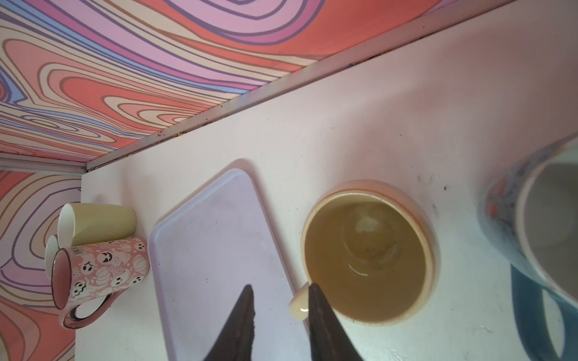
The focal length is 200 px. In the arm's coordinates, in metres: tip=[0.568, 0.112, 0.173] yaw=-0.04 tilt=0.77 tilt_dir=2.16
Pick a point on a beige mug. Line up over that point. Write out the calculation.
Beige mug: pixel (366, 259)
Spot straight below the gripper: (343, 244)
Gap right in the image ≈ 0.024 m
Gap up in the image ≈ -0.012 m
Image right, in the arm's axes = (cos(yaw), sin(yaw)) = (cos(-0.04), sin(-0.04)) = (0.999, -0.040)
Image up, in the arm's axes = (-sin(yaw), cos(yaw)) = (0.040, 0.999)
Move = gap right × image right + gap up × image up = 0.024 × (0.999, -0.040) + (-0.012) × (0.040, 0.999) = (0.023, -0.013) m
New position = tip + move = (0.568, 0.112) + (0.023, -0.013) = (0.591, 0.099) m
Distance to move = √(0.023² + (-0.013)²) = 0.026 m
Lined up before the move (within 0.02 m)? 0.026 ≥ 0.02, so no
